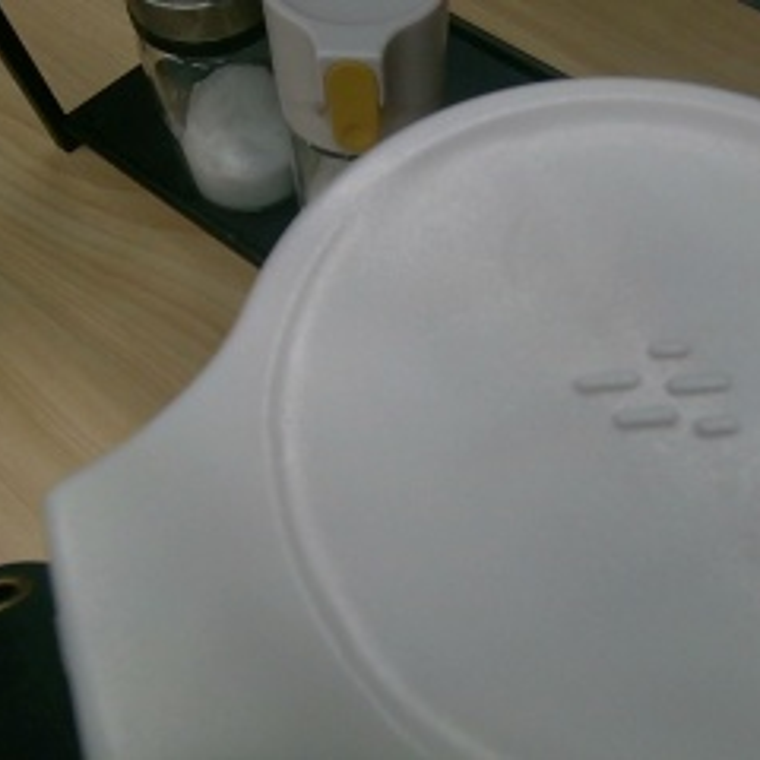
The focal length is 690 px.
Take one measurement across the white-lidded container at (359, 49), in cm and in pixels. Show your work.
True size ≈ 5.5 cm
Edge pixels: (280, 99), (441, 99)
Size in the image = 441 - 280 = 161 px
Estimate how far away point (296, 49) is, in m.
0.209
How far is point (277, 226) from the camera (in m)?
0.328
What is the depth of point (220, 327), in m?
0.320
